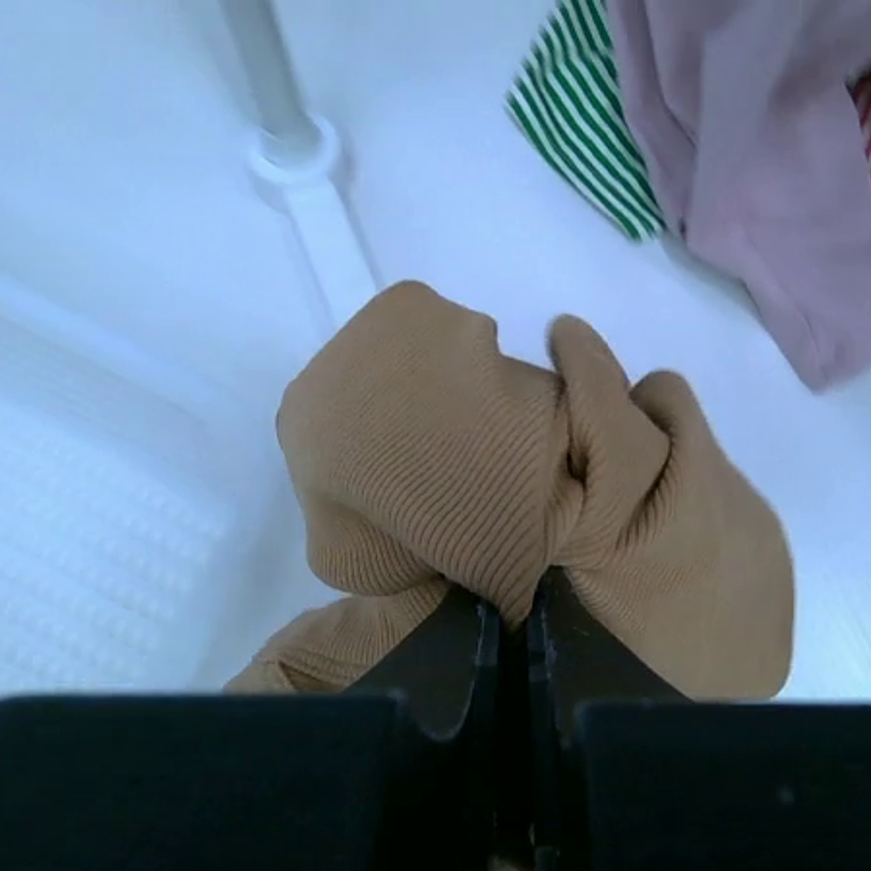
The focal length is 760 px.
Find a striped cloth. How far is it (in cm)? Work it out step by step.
Location: (562, 101)
Edges: (529, 141), (622, 114)
Size in pixels = √((622 − 529)² + (141 − 114)²) = 97 px
Real size ≈ 5.9 cm
Depth = focal length × real size / size in pixels = 760 × 5.9 / 97 = 46.2 cm
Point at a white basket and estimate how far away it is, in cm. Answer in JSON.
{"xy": [93, 488], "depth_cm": 39.4}
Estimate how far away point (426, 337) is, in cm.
15.1
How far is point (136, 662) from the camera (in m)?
0.37
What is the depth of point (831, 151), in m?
0.42
